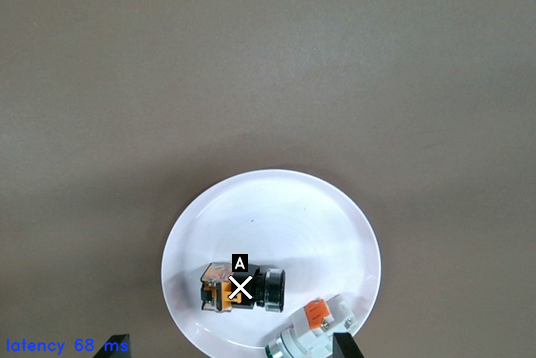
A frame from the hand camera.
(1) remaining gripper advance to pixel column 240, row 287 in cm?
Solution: 10.4
